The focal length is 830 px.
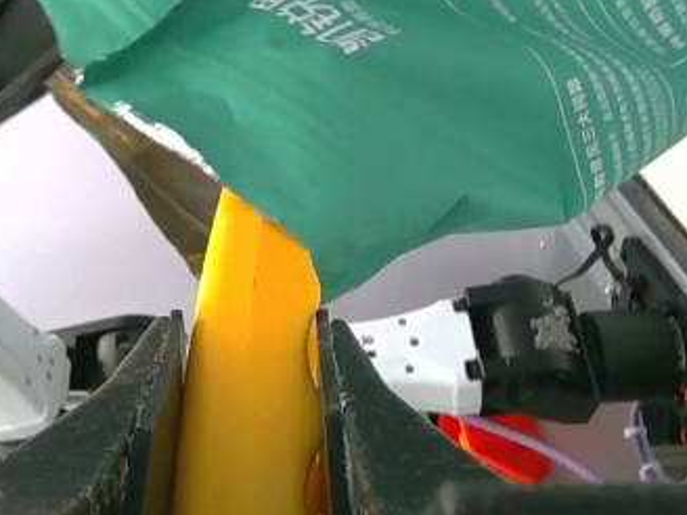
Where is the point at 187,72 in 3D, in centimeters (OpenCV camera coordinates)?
(-3.5, -4.2, 18.3)

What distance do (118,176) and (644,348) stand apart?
19.37 inches

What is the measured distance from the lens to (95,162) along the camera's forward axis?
2.518 feet

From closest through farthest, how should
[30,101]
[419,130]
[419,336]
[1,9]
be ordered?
[419,130]
[1,9]
[30,101]
[419,336]

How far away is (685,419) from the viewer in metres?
0.564

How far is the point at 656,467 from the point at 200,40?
0.539 m

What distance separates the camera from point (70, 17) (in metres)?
0.184

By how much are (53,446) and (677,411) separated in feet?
1.828

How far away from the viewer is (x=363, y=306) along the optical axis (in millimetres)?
907

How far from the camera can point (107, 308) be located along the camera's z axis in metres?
0.860

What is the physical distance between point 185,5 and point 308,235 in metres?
0.067

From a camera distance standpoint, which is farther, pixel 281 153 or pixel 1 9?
pixel 1 9

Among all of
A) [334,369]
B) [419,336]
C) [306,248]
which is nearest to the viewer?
[334,369]

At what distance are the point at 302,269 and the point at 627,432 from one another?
542mm

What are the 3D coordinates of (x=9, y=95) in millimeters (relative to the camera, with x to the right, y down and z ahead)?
(-104, -50, 247)

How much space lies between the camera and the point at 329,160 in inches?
7.01

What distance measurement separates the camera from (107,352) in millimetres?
556

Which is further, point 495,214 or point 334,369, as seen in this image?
point 495,214

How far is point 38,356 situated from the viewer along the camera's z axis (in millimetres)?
502

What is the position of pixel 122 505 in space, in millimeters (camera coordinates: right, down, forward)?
(-22, 25, 81)

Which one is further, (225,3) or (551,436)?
(551,436)

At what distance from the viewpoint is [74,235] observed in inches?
31.83

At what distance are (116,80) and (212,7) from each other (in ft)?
0.102
